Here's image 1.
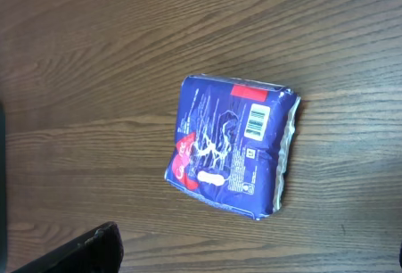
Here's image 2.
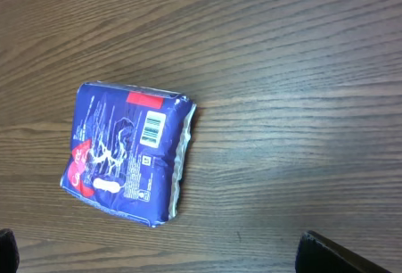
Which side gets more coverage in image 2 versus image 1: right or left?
right
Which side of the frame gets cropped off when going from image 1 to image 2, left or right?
left
